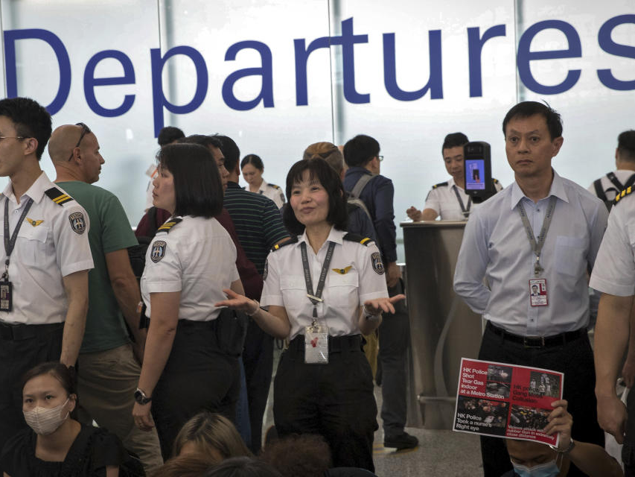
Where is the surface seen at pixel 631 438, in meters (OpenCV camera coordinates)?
(0.89, 0.56, 2.05)

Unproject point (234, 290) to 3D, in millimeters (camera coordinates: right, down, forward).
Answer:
(-306, 190, 2659)

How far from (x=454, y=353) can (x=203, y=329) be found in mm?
2311

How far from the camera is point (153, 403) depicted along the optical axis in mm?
2493

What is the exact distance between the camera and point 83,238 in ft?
8.44

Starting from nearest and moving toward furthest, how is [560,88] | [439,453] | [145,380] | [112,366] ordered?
[145,380] < [112,366] < [439,453] < [560,88]

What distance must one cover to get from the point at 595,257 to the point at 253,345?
5.23 feet

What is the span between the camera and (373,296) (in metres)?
2.54

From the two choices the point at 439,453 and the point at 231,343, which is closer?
the point at 231,343

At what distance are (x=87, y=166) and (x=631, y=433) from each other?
226 centimetres

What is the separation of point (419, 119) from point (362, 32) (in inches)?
43.3

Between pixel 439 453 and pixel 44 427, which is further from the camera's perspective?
pixel 439 453

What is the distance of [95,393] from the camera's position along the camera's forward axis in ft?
9.34

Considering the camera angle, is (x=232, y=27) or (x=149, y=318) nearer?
(x=149, y=318)

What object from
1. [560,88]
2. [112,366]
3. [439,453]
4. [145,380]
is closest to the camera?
[145,380]

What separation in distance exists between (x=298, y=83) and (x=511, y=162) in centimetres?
545

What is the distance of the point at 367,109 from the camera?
7.68 m

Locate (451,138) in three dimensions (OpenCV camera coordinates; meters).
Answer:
(1.05, -0.79, 5.69)

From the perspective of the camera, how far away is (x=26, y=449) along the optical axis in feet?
8.10

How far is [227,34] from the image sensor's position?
26.1ft

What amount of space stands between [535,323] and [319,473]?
1.17m

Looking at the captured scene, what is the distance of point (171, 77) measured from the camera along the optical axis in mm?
8088

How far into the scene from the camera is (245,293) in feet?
10.2
